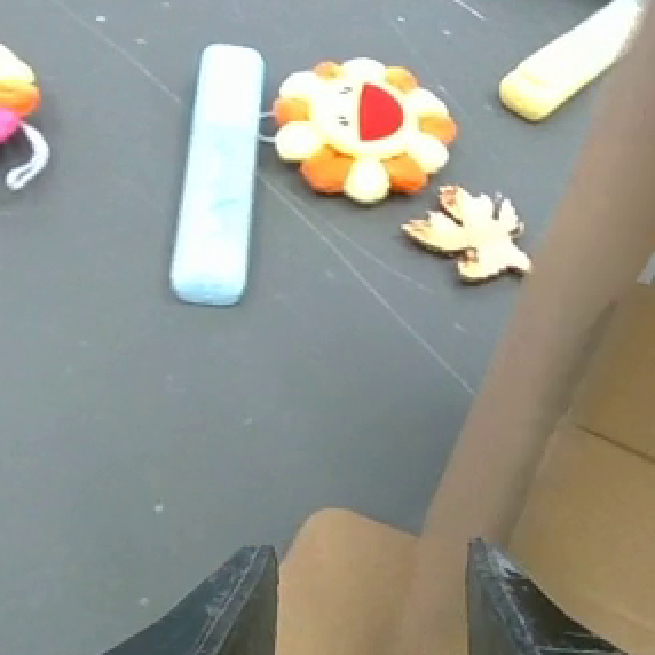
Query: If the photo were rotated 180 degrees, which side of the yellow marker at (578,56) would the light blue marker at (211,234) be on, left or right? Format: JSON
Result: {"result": "right"}
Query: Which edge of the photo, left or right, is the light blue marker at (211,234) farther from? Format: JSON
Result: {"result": "right"}
